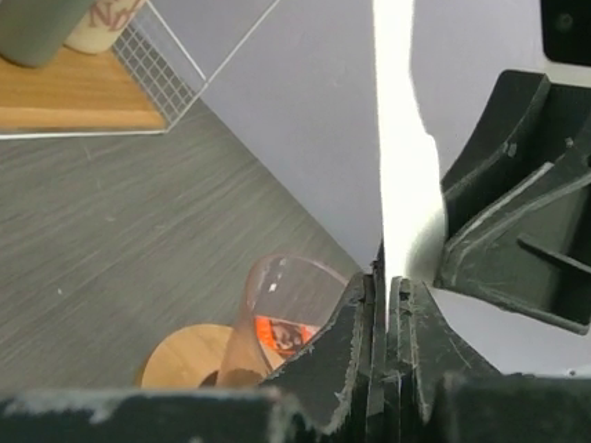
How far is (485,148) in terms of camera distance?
9.11 inches

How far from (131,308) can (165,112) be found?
0.263 metres

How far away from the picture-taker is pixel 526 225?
194 millimetres

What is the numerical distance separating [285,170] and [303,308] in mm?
493

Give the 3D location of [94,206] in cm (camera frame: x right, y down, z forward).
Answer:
(-16.2, -1.3, 52.8)

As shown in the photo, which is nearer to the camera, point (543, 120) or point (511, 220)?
point (511, 220)

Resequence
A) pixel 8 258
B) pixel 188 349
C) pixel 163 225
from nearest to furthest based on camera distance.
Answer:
pixel 188 349, pixel 8 258, pixel 163 225

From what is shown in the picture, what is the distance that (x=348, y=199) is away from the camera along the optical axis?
2.569ft

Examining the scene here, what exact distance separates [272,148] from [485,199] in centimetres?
58.3

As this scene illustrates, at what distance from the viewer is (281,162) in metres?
0.795

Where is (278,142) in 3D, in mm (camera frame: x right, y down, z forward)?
(-19, -102, 788)

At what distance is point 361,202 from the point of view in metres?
0.779

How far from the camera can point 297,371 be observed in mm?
87

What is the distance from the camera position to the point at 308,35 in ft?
2.393

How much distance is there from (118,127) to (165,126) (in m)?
0.063

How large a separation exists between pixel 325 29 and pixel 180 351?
500 mm

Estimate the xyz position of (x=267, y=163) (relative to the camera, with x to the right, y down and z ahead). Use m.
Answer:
(-0.034, -0.077, 0.805)

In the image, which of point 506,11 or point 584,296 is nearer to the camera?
point 584,296

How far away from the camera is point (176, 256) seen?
21.82 inches

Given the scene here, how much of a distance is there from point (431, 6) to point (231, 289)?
390mm

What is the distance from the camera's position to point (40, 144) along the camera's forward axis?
53.2 cm

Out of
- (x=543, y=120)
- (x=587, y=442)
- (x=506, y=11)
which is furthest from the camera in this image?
(x=506, y=11)

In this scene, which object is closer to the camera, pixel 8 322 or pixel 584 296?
pixel 584 296
